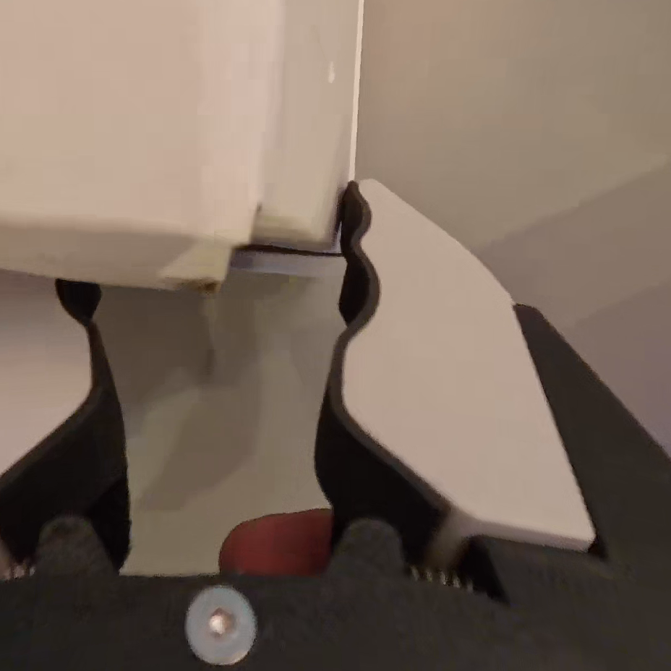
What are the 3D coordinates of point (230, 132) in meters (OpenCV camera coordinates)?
(-0.011, -0.022, 0.057)

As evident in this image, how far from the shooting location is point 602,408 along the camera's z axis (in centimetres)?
8.5

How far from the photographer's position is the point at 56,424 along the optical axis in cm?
6.8

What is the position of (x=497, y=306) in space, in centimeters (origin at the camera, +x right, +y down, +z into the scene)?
(2.3, -0.6, 9.7)

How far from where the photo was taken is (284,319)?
20.5 centimetres

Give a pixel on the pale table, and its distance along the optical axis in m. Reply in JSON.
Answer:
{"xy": [577, 56], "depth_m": 0.213}

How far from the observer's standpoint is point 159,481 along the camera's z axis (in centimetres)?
20.4

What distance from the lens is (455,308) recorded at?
95 mm

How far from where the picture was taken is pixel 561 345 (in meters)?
0.09

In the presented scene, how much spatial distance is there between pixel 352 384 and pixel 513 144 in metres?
0.16

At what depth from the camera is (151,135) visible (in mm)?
56

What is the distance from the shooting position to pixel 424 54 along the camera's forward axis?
0.20m
